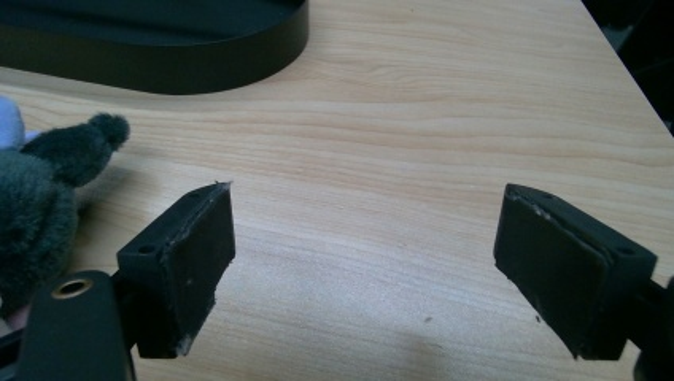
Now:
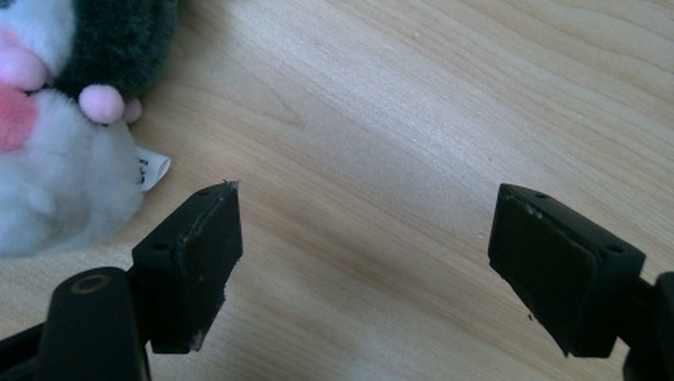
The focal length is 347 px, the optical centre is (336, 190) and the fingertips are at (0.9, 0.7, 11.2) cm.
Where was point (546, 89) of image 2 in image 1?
[430, 175]
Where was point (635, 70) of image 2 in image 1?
[495, 143]
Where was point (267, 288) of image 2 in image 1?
out of view
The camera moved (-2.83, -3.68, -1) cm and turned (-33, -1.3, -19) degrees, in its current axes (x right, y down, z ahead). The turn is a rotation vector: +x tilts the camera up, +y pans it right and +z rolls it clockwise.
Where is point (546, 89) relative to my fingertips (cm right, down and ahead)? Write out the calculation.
In image 1: (430, 175)
Lens distortion: small
Corrected for the turn = (430, 175) rotated by (33, 1.3, 19) degrees = (495, -9)
Shift in y = -9 - 89 = -98 px
Pixels from centre = -9 - 190 = -199 px
Depth = (focal length * move down - pixels from centre * move ahead) / shift = (347 * (-3.68) - (-199) * (-1)) / (-98) = (-1276.96 - 199) / (-98) = -1475.96 / (-98) = 15.1 cm
Right of the camera = (x - centre x) * depth / focal length = (546 - 336) * 15.1 / 347 = 9.1 cm
Down from the camera = (y - centre y) * depth / focal length = (89 - 190) * 15.1 / 347 = -4.4 cm
From the fingertips = (right, down, depth) - fingertips = (9.1, -4.4, 15.1) - (0.9, 0.7, 11.2) = (8.2, -5.1, 3.9) cm
Would the fingertips close on that exact spot? no
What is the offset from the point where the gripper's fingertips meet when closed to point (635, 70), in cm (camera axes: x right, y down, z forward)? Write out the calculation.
In image 1: (495, 143)
Lens distortion: small
Corrected for the turn = (495, 143) rotated by (33, 1.3, 19) degrees = (591, -24)
Shift in y = -24 - 70 = -94 px
Pixels from centre = -24 - 190 = -214 px
Depth = (focal length * move down - pixels from centre * move ahead) / shift = (347 * (-3.68) - (-214) * (-1)) / (-94) = (-1276.96 - 214) / (-94) = -1490.96 / (-94) = 15.9 cm
Right of the camera = (x - centre x) * depth / focal length = (635 - 336) * 15.9 / 347 = 13.7 cm
Down from the camera = (y - centre y) * depth / focal length = (70 - 190) * 15.9 / 347 = -5.5 cm
From the fingertips = (right, down, depth) - fingertips = (13.7, -5.5, 15.9) - (0.9, 0.7, 11.2) = (12.8, -6.2, 4.7) cm
Would the fingertips close on that exact spot? no
